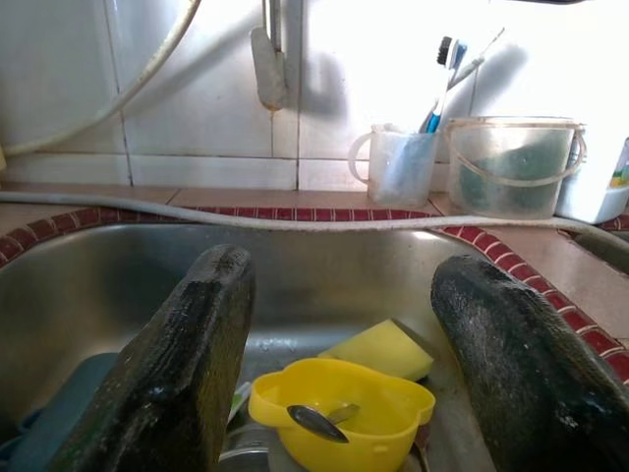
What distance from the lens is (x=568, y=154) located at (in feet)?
1.242

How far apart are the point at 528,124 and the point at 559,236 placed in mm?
109

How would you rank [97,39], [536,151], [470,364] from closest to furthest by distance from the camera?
[470,364], [536,151], [97,39]

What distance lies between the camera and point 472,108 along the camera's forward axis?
1.450 feet

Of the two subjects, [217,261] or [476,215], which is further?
[476,215]

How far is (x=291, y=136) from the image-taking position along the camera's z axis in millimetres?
442

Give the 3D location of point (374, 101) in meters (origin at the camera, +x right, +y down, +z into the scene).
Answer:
(0.062, -0.144, 0.433)

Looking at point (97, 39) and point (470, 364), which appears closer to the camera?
point (470, 364)

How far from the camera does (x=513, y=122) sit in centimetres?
34.2

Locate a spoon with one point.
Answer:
[316,420]

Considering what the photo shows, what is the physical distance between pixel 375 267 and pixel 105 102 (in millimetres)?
330

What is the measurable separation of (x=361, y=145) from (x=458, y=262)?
36.4 centimetres

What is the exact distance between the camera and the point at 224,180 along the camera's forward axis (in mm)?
453

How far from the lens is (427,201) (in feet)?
1.357

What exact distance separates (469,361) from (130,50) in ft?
1.434

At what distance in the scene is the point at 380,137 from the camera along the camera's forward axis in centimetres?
39.6

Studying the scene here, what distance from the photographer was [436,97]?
0.363m

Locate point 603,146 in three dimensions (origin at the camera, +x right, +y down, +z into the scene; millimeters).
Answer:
(268, -82, 369)
